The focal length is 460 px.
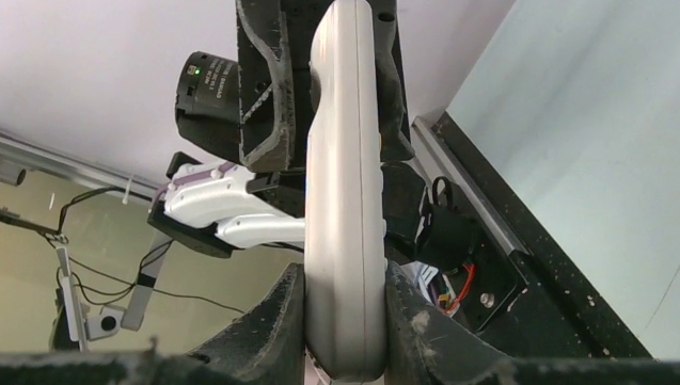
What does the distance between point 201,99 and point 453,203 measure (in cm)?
33.5

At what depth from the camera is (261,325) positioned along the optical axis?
90 mm

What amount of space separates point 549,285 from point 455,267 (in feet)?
0.340

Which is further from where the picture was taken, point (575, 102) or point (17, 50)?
point (17, 50)

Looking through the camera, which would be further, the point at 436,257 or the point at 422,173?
the point at 422,173

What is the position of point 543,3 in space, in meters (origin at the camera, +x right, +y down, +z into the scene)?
(0.241, -0.223, 0.548)

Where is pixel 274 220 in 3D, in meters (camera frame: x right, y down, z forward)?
(-0.069, 0.030, 0.488)

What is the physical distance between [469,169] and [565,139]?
0.505 feet

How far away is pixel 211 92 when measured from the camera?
301 mm

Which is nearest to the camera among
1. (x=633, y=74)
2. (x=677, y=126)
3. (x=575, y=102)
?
(x=677, y=126)

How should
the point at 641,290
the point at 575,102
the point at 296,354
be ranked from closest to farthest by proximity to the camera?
the point at 296,354 < the point at 641,290 < the point at 575,102

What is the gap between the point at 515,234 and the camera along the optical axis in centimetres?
45.5

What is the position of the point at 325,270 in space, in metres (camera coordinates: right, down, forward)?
(-0.004, 0.021, 0.122)

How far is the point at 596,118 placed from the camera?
40.4cm

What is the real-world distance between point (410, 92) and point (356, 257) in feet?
2.114

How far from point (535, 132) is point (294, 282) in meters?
0.420

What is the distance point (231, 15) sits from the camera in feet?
2.095

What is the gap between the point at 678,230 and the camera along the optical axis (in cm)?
29.8

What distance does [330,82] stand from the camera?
151 millimetres

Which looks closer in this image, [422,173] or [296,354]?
[296,354]

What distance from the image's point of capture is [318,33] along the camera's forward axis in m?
0.168

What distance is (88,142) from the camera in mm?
709

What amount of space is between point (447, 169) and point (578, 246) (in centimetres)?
25.0
